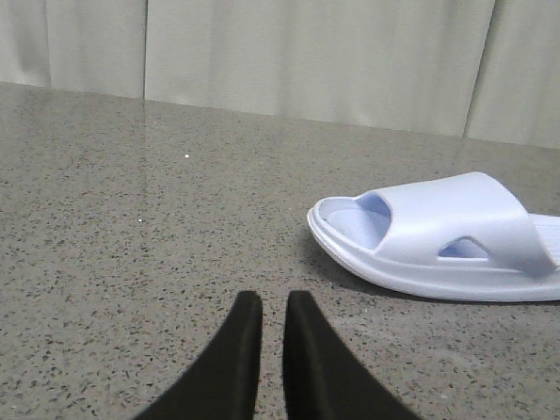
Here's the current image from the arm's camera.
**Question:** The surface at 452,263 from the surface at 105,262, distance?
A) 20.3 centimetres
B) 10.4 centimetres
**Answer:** A

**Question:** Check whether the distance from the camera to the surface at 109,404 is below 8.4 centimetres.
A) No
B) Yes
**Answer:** A

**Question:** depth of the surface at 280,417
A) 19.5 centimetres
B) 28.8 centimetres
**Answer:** A

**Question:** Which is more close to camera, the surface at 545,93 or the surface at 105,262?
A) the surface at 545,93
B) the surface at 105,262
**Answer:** B

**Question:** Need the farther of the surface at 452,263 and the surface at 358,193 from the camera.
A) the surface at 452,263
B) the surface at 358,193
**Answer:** B

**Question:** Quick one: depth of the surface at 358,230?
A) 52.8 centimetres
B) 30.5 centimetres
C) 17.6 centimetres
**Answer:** B

